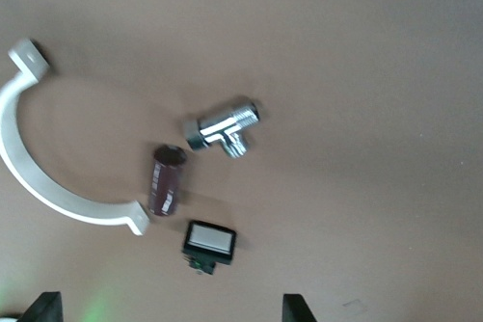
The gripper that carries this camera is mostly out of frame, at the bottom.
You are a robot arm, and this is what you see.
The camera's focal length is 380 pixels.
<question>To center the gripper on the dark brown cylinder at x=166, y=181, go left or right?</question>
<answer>Left.</answer>
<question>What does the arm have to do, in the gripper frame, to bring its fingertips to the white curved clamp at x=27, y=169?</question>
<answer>Left 6.0 in; up 1.9 in; forward 7.9 in.</answer>
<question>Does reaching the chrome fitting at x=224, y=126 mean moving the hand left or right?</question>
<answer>Right.</answer>
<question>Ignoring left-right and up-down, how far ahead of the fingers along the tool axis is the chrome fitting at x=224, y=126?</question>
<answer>Approximately 5.1 in.</answer>
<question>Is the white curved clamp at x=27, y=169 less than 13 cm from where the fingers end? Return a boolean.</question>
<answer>False</answer>
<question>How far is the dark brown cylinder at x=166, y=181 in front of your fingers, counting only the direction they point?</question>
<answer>Approximately 6.3 in.</answer>
